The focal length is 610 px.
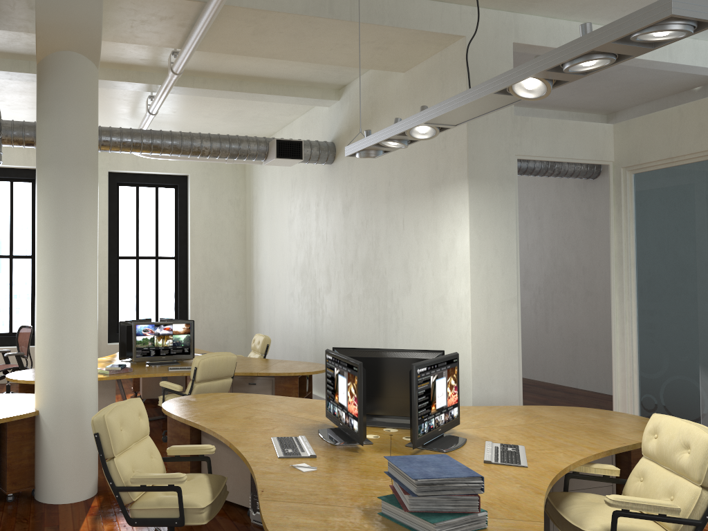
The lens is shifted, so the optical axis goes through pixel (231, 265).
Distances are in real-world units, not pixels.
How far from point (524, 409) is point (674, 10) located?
133 inches

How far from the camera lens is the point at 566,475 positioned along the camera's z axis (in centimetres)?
373

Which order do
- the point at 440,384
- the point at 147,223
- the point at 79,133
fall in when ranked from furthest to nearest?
the point at 147,223 → the point at 79,133 → the point at 440,384

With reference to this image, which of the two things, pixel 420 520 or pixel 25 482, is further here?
pixel 25 482

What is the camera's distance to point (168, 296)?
66.5 feet

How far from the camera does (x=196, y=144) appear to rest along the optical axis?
7.97 metres

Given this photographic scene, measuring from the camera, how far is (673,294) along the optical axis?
5.81 metres

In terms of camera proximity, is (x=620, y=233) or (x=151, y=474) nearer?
(x=151, y=474)

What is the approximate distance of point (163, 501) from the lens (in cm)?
358

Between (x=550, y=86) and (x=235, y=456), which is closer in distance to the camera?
(x=550, y=86)

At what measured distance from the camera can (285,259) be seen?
33.9 feet

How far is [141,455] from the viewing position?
3.89 meters

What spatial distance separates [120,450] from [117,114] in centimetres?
695

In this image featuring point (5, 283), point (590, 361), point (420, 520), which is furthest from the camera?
point (5, 283)

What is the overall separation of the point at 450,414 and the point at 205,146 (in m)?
4.99

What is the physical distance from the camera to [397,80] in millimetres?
7015

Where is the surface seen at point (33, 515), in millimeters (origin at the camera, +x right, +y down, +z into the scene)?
(-1525, 1925, 4723)

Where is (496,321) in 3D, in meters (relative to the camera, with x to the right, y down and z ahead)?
(2.54, 0.54, 5.87)

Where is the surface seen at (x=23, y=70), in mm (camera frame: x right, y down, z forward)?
(-2471, -2317, 7273)

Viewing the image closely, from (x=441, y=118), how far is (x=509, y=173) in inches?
87.4

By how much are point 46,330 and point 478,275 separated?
13.0ft

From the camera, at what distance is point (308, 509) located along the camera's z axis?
2.82m

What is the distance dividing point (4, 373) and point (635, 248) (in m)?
8.23
